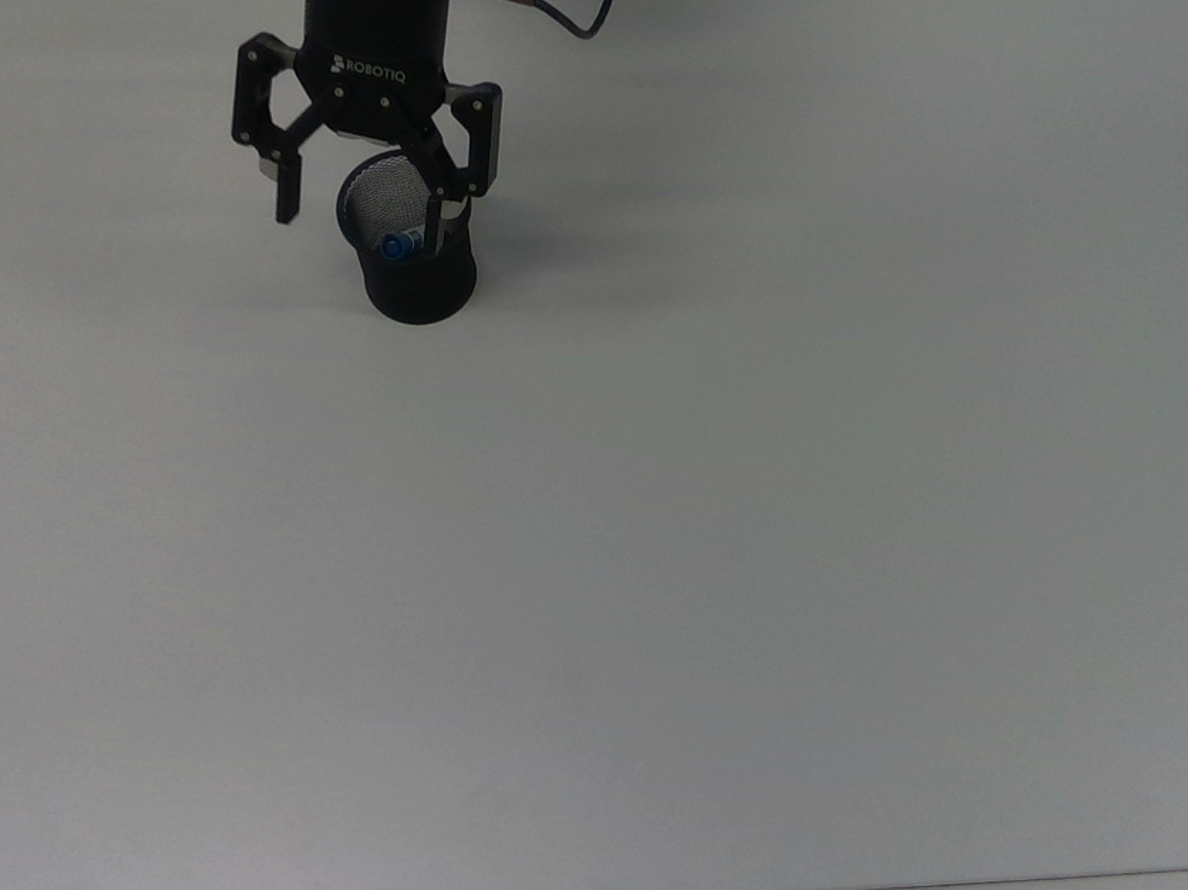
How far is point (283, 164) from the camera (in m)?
0.721
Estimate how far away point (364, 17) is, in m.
0.644
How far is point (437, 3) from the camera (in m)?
0.660
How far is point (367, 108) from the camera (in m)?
0.694
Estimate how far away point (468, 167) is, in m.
0.703
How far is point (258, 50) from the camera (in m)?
0.685
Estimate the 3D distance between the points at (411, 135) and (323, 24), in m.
0.074
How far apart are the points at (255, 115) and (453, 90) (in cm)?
11.3
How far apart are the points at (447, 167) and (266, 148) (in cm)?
10.2
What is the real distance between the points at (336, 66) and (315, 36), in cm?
2.7
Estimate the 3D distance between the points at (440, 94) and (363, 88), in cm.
4.2
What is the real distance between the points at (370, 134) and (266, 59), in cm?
6.8
